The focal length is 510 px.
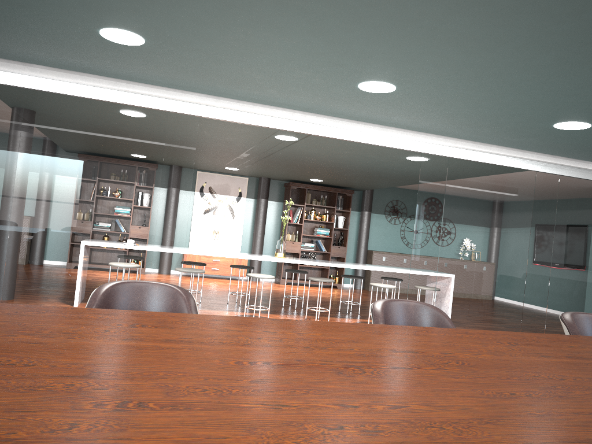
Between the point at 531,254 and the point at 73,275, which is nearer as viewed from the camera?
the point at 73,275

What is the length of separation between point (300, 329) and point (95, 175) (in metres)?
2.75

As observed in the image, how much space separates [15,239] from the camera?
3.76 m

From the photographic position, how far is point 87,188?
3.89 metres

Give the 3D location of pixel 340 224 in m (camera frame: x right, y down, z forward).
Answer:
(0.90, 0.05, 10.34)

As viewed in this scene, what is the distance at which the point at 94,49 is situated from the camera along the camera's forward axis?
10.5 feet

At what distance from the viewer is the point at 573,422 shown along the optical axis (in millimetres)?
1050

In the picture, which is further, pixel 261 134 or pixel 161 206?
pixel 261 134

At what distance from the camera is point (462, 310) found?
482cm

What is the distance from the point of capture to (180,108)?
406cm

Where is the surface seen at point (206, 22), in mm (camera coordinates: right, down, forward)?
(-449, -1000, 2575)

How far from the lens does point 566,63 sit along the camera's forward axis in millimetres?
2614

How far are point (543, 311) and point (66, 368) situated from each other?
501 centimetres

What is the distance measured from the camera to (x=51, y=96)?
3.81m

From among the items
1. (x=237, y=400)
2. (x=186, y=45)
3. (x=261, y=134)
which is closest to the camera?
(x=237, y=400)

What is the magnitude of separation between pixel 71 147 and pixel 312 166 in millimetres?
4227

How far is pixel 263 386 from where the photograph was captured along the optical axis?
42.1 inches

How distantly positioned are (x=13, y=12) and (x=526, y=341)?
2947 mm

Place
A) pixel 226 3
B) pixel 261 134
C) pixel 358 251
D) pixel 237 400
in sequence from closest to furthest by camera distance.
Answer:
pixel 237 400, pixel 226 3, pixel 261 134, pixel 358 251

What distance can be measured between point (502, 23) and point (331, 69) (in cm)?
110

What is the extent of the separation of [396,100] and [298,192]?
6.79 metres

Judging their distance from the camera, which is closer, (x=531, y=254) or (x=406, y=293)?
(x=531, y=254)

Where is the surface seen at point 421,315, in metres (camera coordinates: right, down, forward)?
(0.60, 0.45, 2.47)
